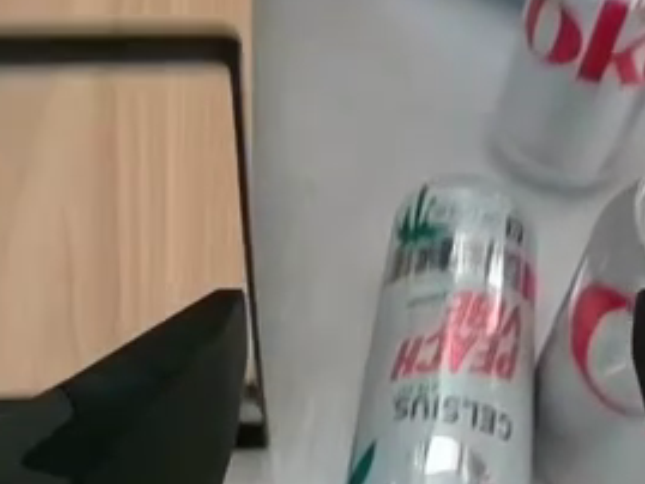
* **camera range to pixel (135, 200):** 293 mm.
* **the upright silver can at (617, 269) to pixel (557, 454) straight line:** 81 mm.
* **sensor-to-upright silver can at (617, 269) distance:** 196 mm.
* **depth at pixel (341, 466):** 277 mm.
